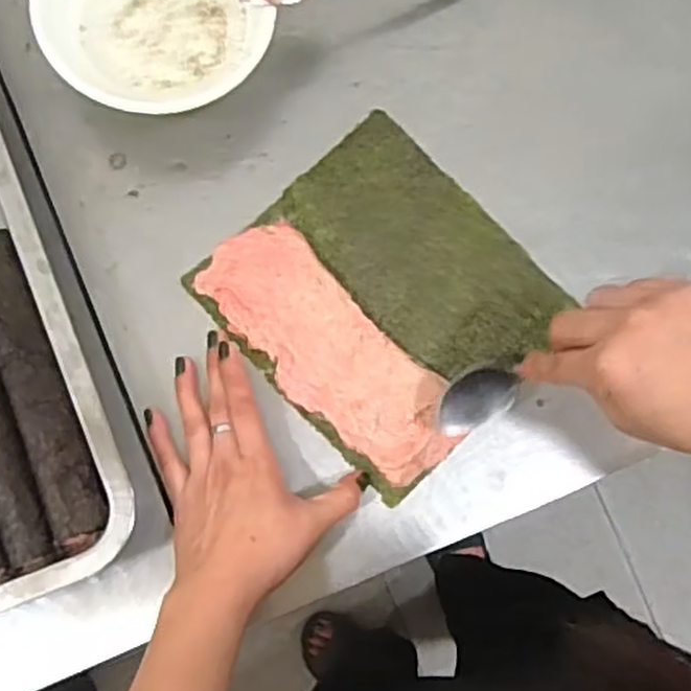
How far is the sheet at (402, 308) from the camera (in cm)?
49.3
